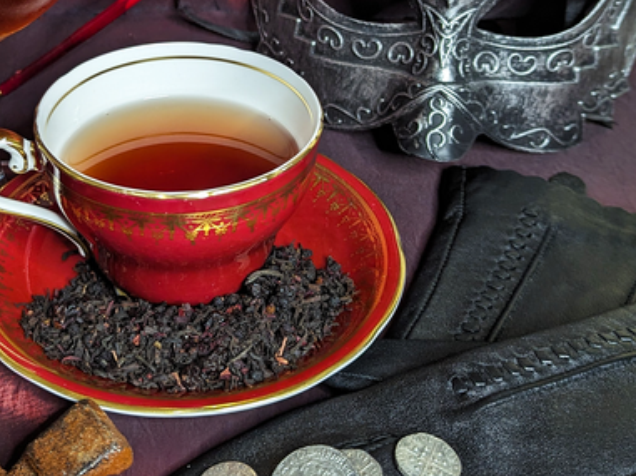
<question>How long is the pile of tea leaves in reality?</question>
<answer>4.0 inches</answer>
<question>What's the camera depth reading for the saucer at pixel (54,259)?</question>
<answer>18.9 inches</answer>
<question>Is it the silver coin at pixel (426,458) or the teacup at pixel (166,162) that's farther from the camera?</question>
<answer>the teacup</answer>
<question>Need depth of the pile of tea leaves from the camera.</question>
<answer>17.6 inches</answer>
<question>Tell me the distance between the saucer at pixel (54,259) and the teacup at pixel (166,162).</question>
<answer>2.0 inches</answer>
